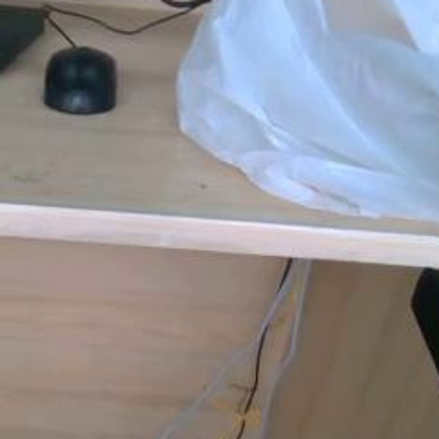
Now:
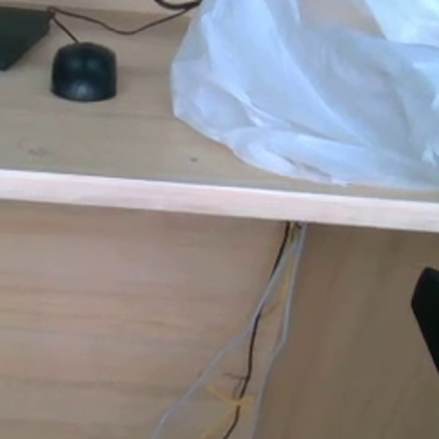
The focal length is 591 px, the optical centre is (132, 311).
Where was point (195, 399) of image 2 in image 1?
[199, 411]
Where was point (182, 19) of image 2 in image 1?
[189, 17]
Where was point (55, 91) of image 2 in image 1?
[48, 102]
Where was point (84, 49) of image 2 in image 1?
[81, 55]
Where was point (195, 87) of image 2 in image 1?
[203, 101]
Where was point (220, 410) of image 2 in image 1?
[225, 423]
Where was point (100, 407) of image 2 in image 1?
[101, 418]
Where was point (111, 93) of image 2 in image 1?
[110, 105]
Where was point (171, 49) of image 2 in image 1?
[177, 54]
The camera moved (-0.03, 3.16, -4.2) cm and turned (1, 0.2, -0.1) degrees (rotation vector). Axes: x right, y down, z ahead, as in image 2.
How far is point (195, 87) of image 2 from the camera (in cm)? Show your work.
Match in image 1: (203, 101)
Lens distortion: small
With the camera's turn undone = (203, 101) rotated by (-1, -0.2, 0.1) degrees = (201, 113)
Parallax in y = 113 - 87 = 26 px
Pixels from centre = 113 - 311 = -198 px
Depth = (focal length * move down - pixels from centre * move ahead) / parallax = (591 * 3.16 - (-198) * (-4.2)) / 26 = (1867.56 - 831.6) / 26 = 1035.96 / 26 = 39.8 cm
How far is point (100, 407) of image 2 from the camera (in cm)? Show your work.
Match in image 1: (101, 418)
Lens distortion: small
With the camera's turn undone = (101, 418) rotated by (-1, -0.2, 0.1) degrees = (99, 429)
Parallax in y = 429 - 407 = 22 px
Pixels from centre = 429 - 311 = 118 px
Depth = (focal length * move down - pixels from centre * move ahead) / parallax = (591 * 3.16 - 118 * (-4.2)) / 22 = (1867.56 - (-495.6)) / 22 = 2363.16 / 22 = 107.4 cm
